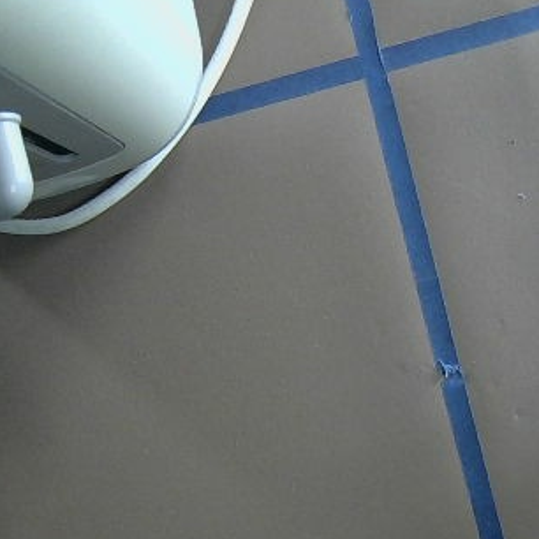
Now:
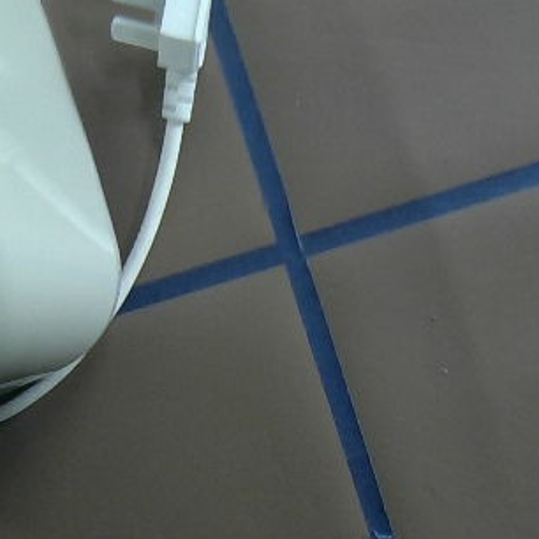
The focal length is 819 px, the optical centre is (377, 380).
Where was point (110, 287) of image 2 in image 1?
[192, 85]
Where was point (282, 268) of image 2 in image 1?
[362, 82]
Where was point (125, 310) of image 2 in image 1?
[201, 121]
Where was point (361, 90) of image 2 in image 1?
out of view
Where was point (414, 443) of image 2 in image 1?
[487, 269]
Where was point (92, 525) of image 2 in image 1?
[155, 339]
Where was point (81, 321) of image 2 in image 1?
[162, 98]
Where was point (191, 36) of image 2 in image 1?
out of view
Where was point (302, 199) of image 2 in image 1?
[385, 13]
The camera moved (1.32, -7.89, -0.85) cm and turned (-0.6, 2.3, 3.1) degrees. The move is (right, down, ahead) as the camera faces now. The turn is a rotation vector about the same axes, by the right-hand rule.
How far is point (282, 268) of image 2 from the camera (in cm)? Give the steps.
Match in image 1: (362, 82)
Lens distortion: small
Without the rotation = (362, 82) rotated by (0.6, -2.3, -3.1) degrees = (313, 74)
Disparity in y = 74 - 268 = -194 px
Pixels from centre = 74 - 380 = -306 px
Depth = (focal length × move down - pixels from centre × move ahead) / disparity = (819 × (-7.89) - (-306) × (-0.85)) / (-194) = (-6461.91 - 260.1) / (-194) = -6722.01 / (-194) = 34.6 cm
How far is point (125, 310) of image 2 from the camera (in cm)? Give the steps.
Match in image 1: (201, 121)
Lens distortion: small
Without the rotation = (201, 121) rotated by (0.6, -2.3, -3.1) degrees = (151, 120)
Disparity in y = 120 - 310 = -190 px
Pixels from centre = 120 - 380 = -260 px
Depth = (focal length × move down - pixels from centre × move ahead) / disparity = (819 × (-7.89) - (-260) × (-0.85)) / (-190) = (-6461.91 - 221) / (-190) = -6682.91 / (-190) = 35.2 cm
